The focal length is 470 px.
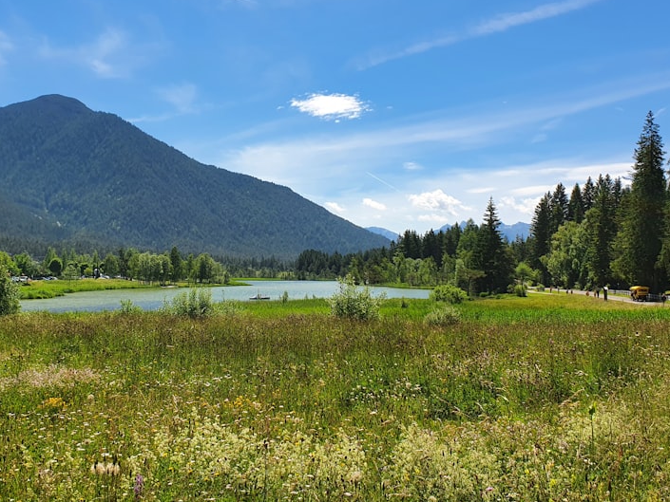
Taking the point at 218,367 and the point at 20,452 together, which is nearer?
the point at 20,452

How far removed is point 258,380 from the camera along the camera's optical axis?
9.82 m

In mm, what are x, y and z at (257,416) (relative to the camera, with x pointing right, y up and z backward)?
(-1158, -2428, -6899)

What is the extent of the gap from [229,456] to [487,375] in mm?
7101

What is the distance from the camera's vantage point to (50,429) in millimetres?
6449

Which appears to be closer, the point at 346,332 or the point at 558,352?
the point at 558,352

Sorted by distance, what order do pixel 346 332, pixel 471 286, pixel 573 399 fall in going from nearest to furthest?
pixel 573 399 < pixel 346 332 < pixel 471 286

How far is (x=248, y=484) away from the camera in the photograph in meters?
4.57

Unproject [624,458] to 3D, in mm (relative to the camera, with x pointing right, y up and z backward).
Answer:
(3068, -2219, -5322)

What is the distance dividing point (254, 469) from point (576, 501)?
9.42 feet

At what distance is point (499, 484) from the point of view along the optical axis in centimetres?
470

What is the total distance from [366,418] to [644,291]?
56122 millimetres

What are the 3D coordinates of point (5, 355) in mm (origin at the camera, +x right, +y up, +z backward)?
(-7961, -2528, -10865)

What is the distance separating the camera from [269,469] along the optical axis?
4718mm

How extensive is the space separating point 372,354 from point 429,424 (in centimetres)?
489

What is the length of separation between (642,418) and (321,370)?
19.6 feet

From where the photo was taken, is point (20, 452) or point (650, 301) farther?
point (650, 301)

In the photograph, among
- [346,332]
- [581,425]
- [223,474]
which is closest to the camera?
[223,474]

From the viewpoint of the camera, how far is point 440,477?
15.4 ft

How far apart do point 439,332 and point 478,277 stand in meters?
66.2

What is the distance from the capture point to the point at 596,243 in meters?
73.7

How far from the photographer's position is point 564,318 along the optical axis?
31150 mm

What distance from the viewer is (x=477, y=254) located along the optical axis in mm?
80624
